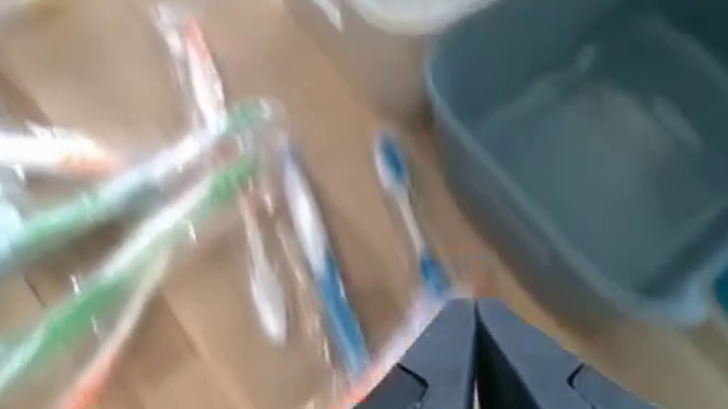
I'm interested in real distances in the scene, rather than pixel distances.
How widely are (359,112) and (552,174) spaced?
0.349 ft

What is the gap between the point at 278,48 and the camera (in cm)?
30.5

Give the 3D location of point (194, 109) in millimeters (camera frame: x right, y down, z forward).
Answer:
(-85, -48, 286)

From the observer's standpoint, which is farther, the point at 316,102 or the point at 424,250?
the point at 316,102

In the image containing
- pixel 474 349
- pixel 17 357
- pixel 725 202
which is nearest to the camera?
pixel 474 349

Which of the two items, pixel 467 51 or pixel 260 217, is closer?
pixel 467 51

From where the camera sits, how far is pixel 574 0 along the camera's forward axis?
0.252m

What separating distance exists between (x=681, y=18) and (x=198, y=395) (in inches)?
12.58

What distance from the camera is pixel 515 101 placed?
0.279 metres

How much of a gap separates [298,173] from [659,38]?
0.223 m

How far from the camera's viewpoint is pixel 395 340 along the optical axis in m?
0.232

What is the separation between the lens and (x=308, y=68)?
0.299 metres

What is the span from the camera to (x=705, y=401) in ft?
0.713

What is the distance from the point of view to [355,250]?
0.253m

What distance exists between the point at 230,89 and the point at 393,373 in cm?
24.9

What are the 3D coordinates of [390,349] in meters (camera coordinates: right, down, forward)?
(0.012, 0.063, 0.229)

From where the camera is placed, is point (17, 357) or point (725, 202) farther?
point (725, 202)

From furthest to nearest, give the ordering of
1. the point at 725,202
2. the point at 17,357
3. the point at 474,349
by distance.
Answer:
the point at 725,202 → the point at 17,357 → the point at 474,349

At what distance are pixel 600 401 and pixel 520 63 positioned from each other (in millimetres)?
228

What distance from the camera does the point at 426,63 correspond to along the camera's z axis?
20.2 centimetres

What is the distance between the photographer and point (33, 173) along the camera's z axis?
269 mm

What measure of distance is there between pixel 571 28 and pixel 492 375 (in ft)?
0.776

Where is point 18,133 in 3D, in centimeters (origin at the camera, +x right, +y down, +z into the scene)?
(-16.7, -3.4, 28.2)
